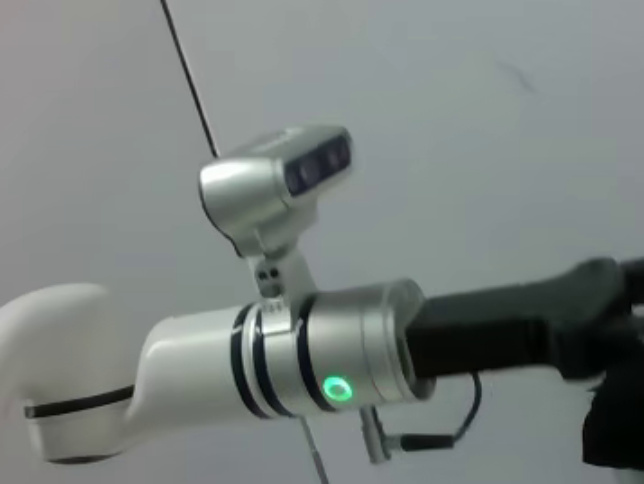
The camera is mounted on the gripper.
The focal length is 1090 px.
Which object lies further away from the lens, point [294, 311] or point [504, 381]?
point [504, 381]

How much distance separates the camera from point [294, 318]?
around 481 mm

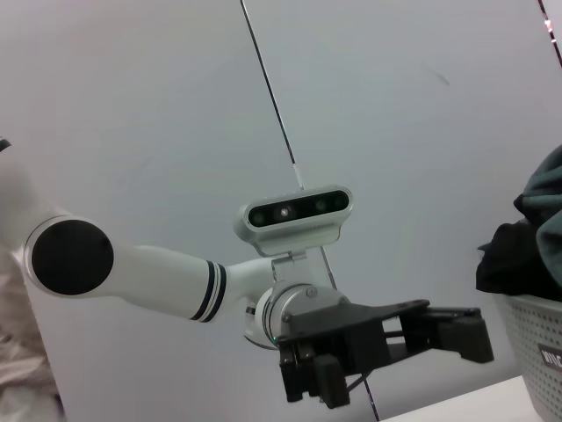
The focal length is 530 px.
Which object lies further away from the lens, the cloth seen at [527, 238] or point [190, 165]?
point [190, 165]

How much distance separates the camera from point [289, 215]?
around 408 mm

